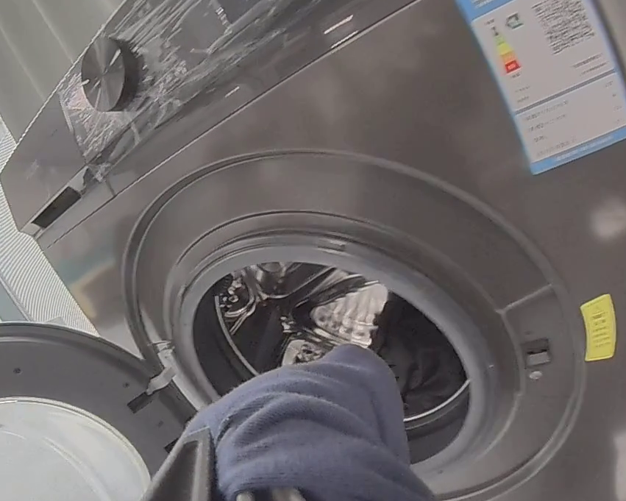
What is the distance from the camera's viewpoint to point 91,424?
0.374 meters

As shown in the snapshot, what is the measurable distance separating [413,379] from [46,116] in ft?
1.746

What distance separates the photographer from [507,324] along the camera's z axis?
0.901 feet

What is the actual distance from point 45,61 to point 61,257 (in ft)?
2.747

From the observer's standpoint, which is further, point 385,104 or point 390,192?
point 390,192

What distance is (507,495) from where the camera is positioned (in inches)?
13.86

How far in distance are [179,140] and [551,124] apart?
24.5cm

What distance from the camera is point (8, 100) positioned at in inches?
36.49

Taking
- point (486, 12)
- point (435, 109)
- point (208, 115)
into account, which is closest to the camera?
point (486, 12)

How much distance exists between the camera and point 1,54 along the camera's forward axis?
85.5 centimetres

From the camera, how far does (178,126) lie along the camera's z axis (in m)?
0.262

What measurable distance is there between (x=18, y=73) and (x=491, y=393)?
4.484 ft

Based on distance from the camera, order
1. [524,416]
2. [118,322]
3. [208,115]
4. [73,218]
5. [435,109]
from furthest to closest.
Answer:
[118,322], [73,218], [524,416], [208,115], [435,109]

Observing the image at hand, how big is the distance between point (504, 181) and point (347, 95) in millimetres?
106

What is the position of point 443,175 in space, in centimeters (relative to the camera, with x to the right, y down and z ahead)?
(8.0, -4.4, 23.2)

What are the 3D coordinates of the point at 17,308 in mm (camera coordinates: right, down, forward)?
(-2027, 441, 2124)

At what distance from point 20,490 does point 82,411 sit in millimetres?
129

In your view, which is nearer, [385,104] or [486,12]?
[486,12]

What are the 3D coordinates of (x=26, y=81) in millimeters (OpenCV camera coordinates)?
(-856, -532, 884)

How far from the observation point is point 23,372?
0.334m

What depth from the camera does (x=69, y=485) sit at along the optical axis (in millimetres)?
329

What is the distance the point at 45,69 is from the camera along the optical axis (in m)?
0.854
